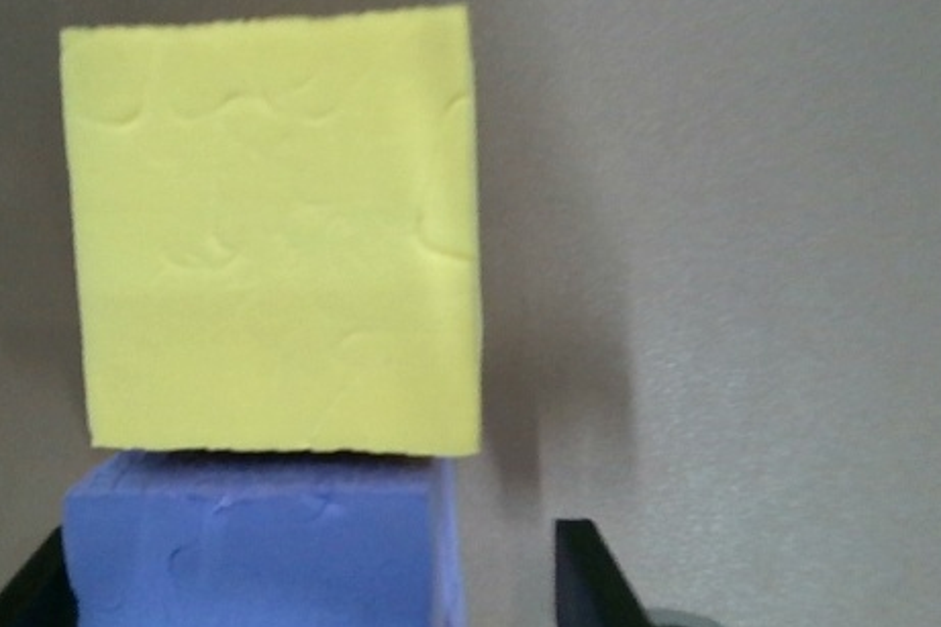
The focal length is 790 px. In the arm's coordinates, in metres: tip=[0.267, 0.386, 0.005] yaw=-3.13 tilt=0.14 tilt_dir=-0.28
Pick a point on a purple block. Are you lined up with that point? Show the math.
Purple block: at (258, 591)
Going straight down, the gripper lands at: (328, 534)
Gap right in the image ≈ -0.001 m
Gap up in the image ≈ 0.012 m, after correcting for the viewing angle (in raw pixels, the point is below the landing spot)
Image right, in the arm's axes = (cos(yaw), sin(yaw)) = (cos(-3.13), sin(-3.13)) = (-1.000, -0.012)
Image up, in the arm's axes = (-sin(yaw), cos(yaw)) = (0.012, -1.000)
Move = gap right * image right + gap up * image up = -0.001 * (-1.000, -0.012) + 0.012 * (0.012, -1.000) = (0.001, -0.012) m
Goal = tip + move = (0.267, 0.386) + (0.001, -0.012) = (0.268, 0.374) m
Length of the move = sqrt(0.001^2 + (-0.012)^2) = 0.012 m
Lined up (within 0.02 m)? 0.012 < 0.02, so yes
